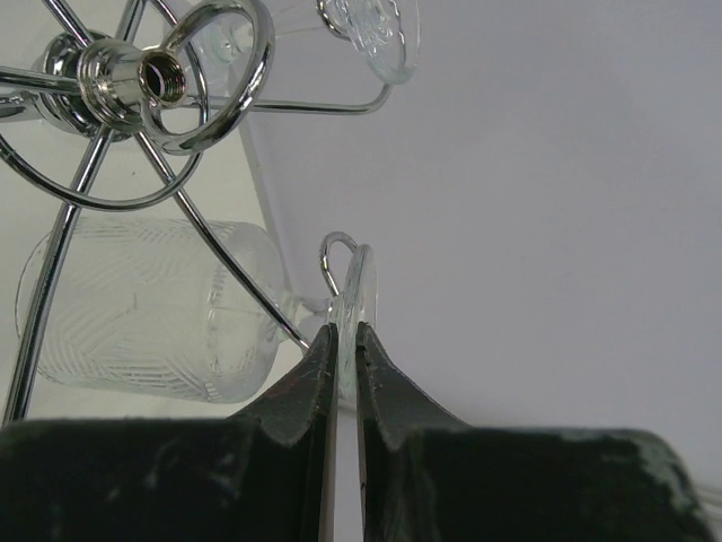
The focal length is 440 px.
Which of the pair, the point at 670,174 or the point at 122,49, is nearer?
the point at 122,49

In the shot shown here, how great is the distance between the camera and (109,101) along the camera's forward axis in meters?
0.097

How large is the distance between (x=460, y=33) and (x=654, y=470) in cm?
47.1

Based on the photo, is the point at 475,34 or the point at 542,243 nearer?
the point at 475,34

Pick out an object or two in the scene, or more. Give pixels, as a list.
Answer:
- patterned wine glass (147, 328)

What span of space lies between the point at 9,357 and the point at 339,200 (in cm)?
38.9

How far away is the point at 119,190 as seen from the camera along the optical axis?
0.433 m

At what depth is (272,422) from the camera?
2.83 inches

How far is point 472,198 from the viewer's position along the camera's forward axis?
508 millimetres

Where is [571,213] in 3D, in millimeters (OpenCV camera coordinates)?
(223, -64, 466)

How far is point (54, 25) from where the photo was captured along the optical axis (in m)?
0.367

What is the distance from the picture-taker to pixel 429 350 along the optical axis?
662 millimetres

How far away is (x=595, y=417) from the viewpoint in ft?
1.919

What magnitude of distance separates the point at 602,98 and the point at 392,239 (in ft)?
0.935

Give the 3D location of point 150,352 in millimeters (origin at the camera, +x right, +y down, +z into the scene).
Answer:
(-69, 26, 144)

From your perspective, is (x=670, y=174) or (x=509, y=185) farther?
(x=509, y=185)

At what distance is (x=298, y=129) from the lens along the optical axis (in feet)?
1.857

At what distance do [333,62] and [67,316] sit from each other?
44.2cm
